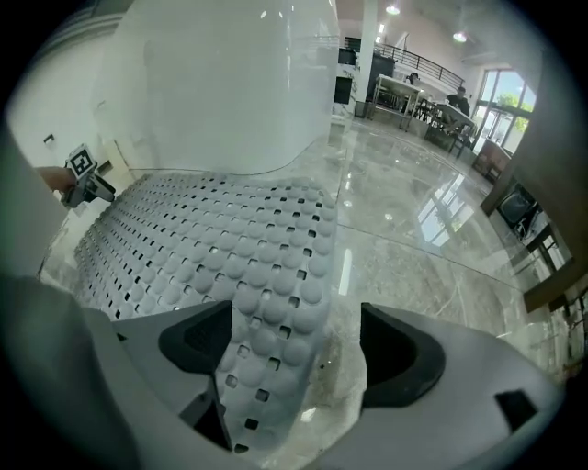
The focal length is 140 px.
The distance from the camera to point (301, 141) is 13.3 in.
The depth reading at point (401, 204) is 9.0 in.
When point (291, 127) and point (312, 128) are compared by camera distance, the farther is point (312, 128).
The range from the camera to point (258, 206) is 8.1 in.
